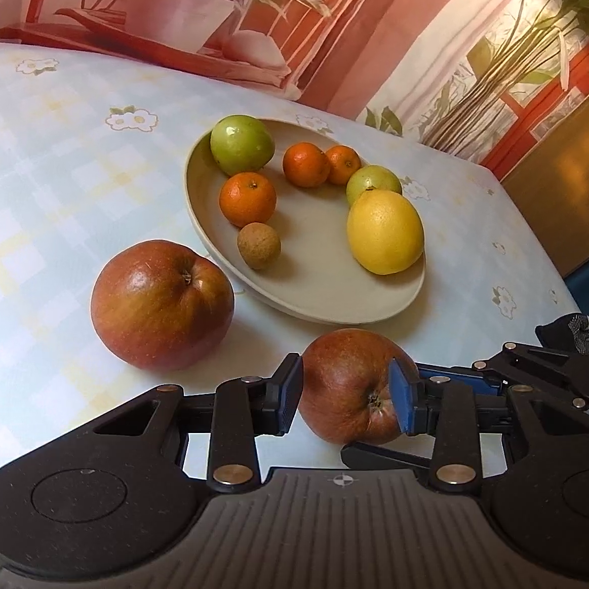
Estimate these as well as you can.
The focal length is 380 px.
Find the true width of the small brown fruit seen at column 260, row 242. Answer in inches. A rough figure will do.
1in
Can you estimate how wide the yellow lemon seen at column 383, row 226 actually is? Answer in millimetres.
54mm
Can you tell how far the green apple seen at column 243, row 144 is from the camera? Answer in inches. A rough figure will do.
10in
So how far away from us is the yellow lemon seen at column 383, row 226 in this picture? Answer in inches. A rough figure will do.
10in
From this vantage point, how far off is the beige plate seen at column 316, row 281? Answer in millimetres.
257mm
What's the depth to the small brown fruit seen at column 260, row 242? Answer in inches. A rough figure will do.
9in
